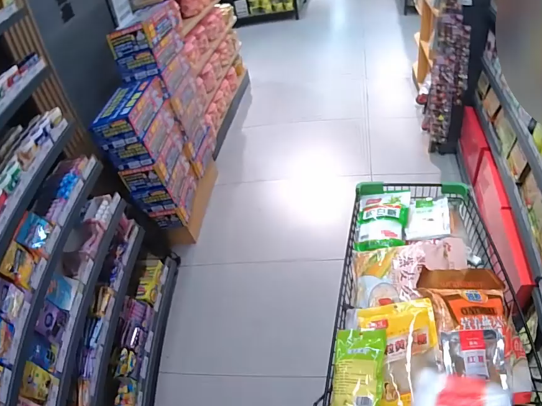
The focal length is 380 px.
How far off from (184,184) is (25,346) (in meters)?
1.188

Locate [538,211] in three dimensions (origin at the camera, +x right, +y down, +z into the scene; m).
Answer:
(0.978, -0.003, 1.171)

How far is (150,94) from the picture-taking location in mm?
1701

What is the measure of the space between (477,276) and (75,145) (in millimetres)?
1783

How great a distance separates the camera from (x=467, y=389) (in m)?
0.478

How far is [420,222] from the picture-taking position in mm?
1021

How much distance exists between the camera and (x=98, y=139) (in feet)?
5.182

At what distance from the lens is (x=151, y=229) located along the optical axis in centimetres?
194.6

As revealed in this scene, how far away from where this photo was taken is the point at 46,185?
4.365 ft

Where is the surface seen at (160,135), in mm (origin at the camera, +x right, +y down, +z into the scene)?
(-536, -329, 1759)

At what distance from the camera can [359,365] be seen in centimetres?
69.7

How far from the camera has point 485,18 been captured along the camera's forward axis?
1553 millimetres

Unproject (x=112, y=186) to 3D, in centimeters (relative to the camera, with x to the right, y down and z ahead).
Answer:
(-77.3, -10.5, 174.0)

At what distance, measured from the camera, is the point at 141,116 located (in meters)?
1.626
